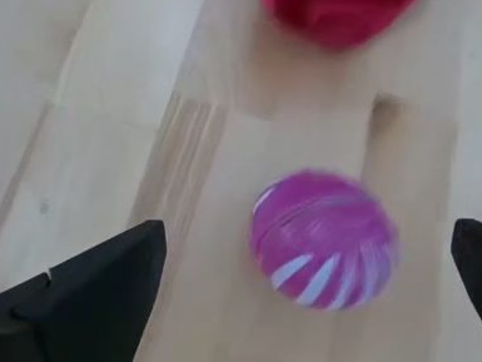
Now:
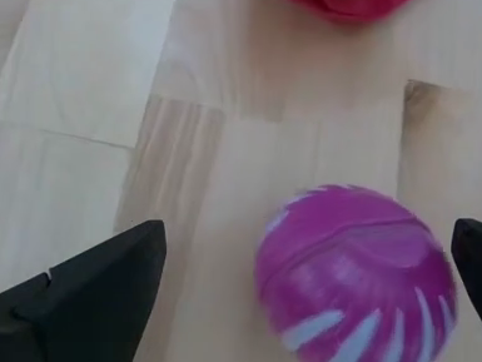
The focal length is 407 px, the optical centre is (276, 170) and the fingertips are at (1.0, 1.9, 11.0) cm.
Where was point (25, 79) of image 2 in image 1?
[79, 72]
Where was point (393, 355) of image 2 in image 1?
[347, 285]
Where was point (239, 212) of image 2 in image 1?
[234, 189]
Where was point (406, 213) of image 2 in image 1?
[361, 193]
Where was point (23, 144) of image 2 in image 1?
[75, 123]
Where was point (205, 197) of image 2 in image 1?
[208, 176]
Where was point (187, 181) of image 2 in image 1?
[195, 162]
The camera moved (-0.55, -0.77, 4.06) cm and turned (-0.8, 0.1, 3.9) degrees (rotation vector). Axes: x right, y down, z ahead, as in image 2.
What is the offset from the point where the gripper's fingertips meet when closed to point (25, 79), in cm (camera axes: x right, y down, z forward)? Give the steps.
Match in image 1: (79, 72)
Lens distortion: small
Corrected for the turn = (79, 72) rotated by (0.8, -0.1, -3.9) degrees = (71, 80)
Parallax in x = 71 - 25 = 46 px
Pixels from centre = 71 - 276 = -205 px
Depth = (focal length * move right - pixels from centre * move ahead) / parallax = (407 * (-0.55) - (-205) * 4.06) / 46 = (-223.85 - (-832.3)) / 46 = 608.45 / 46 = 13.2 cm
Right of the camera = (x - centre x) * depth / focal length = (25 - 276) * 13.2 / 407 = -8.1 cm
Down from the camera = (y - centre y) * depth / focal length = (79 - 170) * 13.2 / 407 = -3.0 cm
Offset = (right, down, depth) - fingertips = (-8.1, -3.0, 13.2) - (1.0, 1.9, 11.0) = (-9.1, -4.9, 2.2) cm
Is that point where the fingertips would close? no
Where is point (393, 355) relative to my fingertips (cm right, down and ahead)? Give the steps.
Match in image 1: (347, 285)
Lens distortion: small
Corrected for the turn = (347, 285) rotated by (0.8, -0.1, -3.9) degrees = (353, 274)
Parallax in y = 274 - 355 = -81 px
Pixels from centre = 274 - 170 = 104 px
Depth = (focal length * move down - pixels from centre * move ahead) / parallax = (407 * (-0.77) - 104 * 4.06) / (-81) = (-313.39 - 422.24) / (-81) = -735.63 / (-81) = 9.1 cm
Right of the camera = (x - centre x) * depth / focal length = (393 - 276) * 9.1 / 407 = 2.6 cm
Down from the camera = (y - centre y) * depth / focal length = (355 - 170) * 9.1 / 407 = 4.1 cm
Offset = (right, down, depth) - fingertips = (2.6, 4.1, 9.1) - (1.0, 1.9, 11.0) = (1.6, 2.2, -1.9) cm
Is that point where the fingertips would close? maybe
